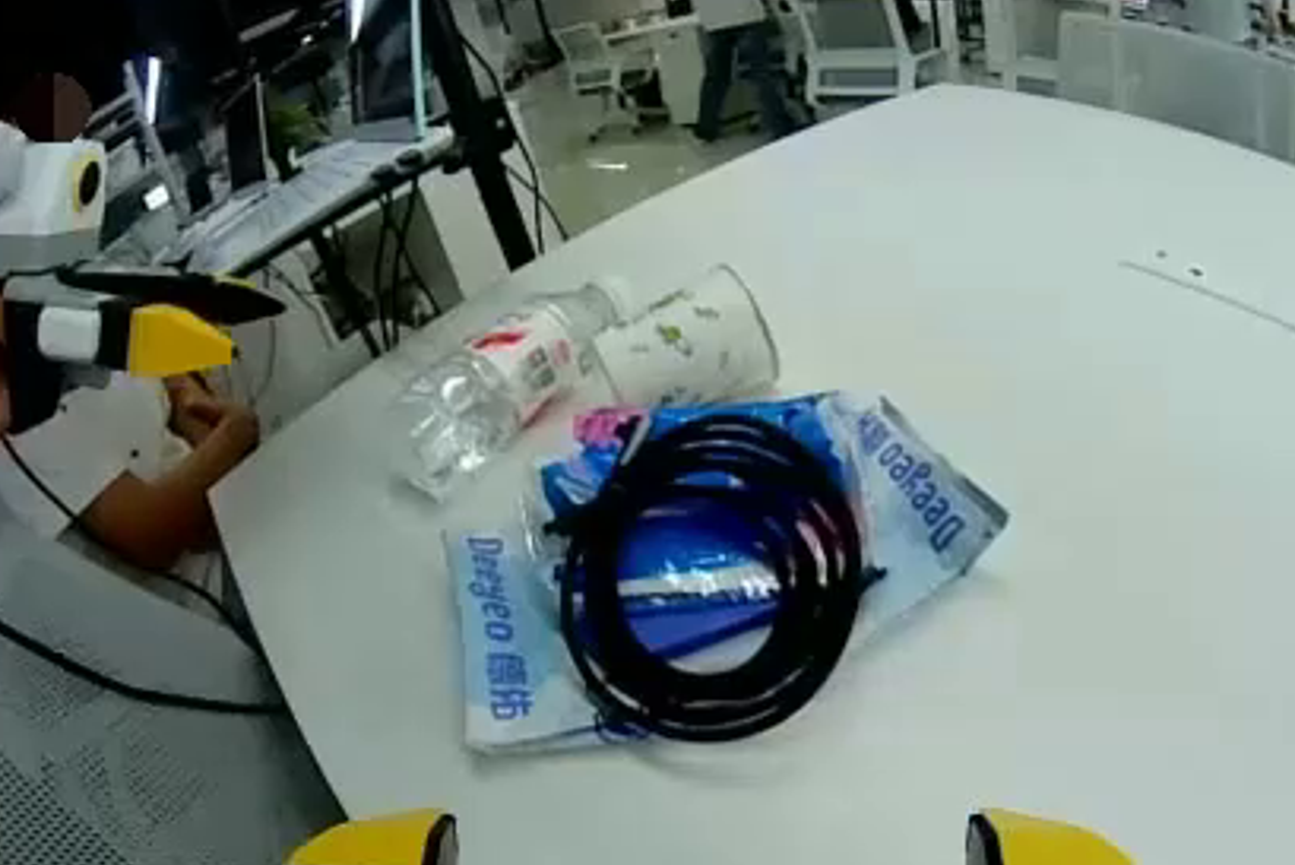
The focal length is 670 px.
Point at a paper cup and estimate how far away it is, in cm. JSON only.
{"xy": [701, 350], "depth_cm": 31.4}
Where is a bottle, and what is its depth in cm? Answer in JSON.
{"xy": [460, 413], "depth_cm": 34.2}
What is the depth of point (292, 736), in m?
0.273
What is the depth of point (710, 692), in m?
0.220
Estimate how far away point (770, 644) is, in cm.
22.9
